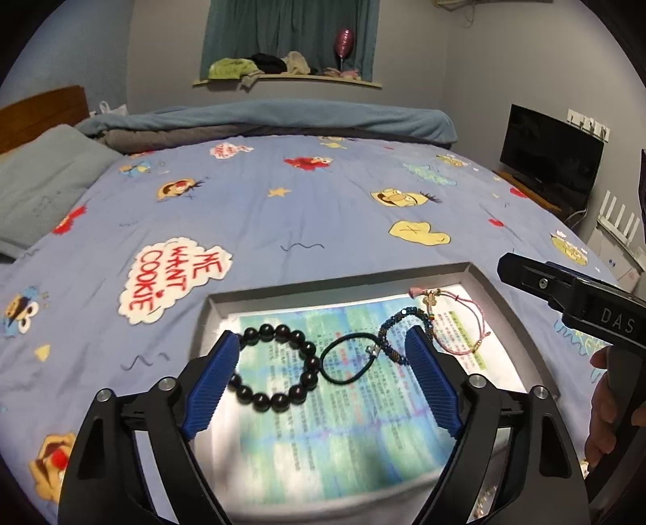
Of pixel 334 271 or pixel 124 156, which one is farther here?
pixel 124 156

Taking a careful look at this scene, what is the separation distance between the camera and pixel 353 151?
756mm

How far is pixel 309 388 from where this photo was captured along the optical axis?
0.182 m

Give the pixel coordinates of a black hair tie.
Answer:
[348, 358]

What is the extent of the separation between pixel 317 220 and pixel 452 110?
2.285 meters

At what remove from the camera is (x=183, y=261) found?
0.291 metres

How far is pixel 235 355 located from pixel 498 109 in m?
2.118

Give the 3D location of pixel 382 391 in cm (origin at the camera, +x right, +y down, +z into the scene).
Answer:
(4.9, 10.3, 18.3)

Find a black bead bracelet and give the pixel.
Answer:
(277,368)

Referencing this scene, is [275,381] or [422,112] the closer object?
[275,381]

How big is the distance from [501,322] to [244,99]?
87.03 inches

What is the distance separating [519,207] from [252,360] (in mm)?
748

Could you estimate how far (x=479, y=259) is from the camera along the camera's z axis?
0.327m

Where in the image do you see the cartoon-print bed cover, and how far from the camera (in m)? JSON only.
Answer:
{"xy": [283, 210], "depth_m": 0.411}

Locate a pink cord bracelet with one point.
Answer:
(464, 325)

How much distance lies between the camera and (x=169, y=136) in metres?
0.755

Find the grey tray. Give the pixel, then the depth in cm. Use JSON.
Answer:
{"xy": [487, 283], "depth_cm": 23.5}

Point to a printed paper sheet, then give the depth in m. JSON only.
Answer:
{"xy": [343, 428], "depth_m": 0.159}

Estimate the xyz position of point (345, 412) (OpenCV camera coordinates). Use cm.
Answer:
(1.8, 11.3, 17.0)

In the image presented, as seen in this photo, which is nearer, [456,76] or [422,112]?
[422,112]

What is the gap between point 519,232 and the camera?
0.414 meters

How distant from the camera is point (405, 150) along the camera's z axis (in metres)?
0.839

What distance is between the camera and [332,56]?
1946 mm
